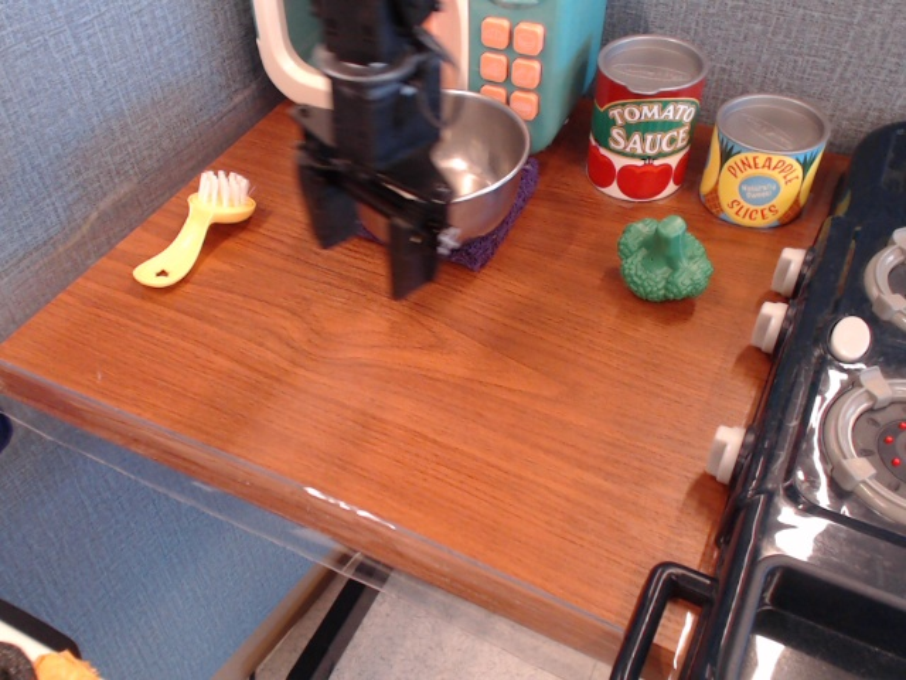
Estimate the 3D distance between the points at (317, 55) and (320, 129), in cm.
4.9
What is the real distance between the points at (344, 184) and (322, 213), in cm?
2.4
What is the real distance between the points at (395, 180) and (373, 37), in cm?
6.0
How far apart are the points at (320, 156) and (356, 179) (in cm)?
2.4
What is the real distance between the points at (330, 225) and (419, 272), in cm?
5.9
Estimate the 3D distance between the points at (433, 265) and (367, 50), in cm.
10.9
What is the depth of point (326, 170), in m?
0.413
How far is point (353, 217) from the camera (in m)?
0.444
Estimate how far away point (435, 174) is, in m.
0.372
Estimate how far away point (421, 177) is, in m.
0.370
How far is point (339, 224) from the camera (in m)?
0.439
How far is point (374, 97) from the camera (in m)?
0.354
